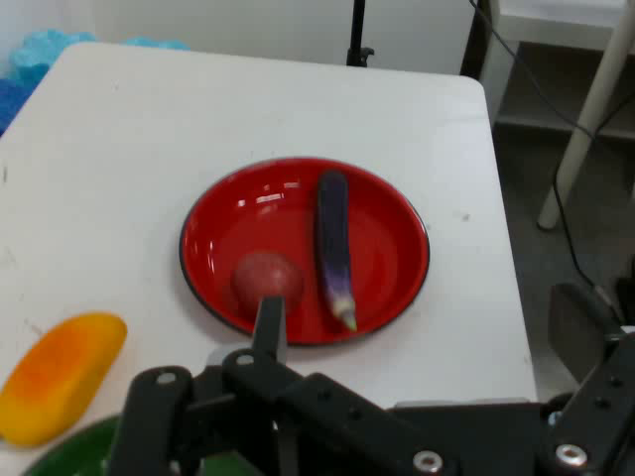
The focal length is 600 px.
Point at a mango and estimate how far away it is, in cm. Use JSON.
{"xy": [61, 378], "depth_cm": 45.7}
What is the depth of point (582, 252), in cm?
146.4
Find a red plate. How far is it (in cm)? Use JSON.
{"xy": [388, 239], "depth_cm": 62.5}
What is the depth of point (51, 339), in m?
0.48
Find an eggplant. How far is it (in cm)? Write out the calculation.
Pixel: (333, 243)
Edge pixels: (314, 252), (349, 250)
Apparent size = √((349 − 314)² + (252 − 250)²) = 35 px
Real size ≈ 3.4 cm
Depth = focal length × real size ÷ apparent size = 600 × 3.4 ÷ 35 = 58.3 cm
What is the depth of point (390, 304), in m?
0.55
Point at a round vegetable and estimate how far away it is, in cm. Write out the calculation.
Pixel: (267, 277)
Edge pixels: (233, 286), (301, 276)
Apparent size = √((301 − 233)² + (286 − 276)²) = 69 px
Real size ≈ 6.1 cm
Depth = focal length × real size ÷ apparent size = 600 × 6.1 ÷ 69 = 53.0 cm
